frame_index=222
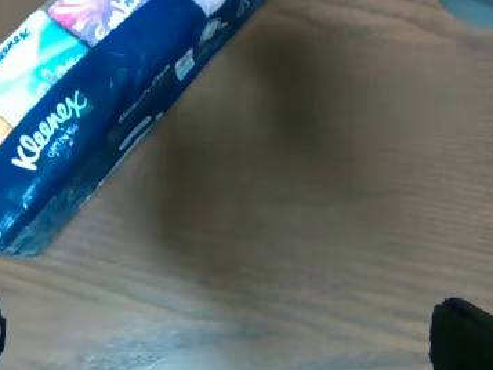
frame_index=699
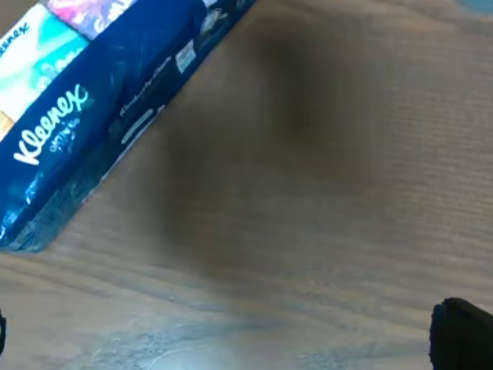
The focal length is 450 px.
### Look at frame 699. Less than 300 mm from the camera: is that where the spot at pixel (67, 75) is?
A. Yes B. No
A

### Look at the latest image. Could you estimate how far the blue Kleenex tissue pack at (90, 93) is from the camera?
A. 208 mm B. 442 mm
A

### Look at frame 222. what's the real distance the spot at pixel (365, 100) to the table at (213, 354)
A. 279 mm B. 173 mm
B

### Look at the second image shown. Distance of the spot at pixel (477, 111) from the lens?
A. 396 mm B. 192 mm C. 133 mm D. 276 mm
D

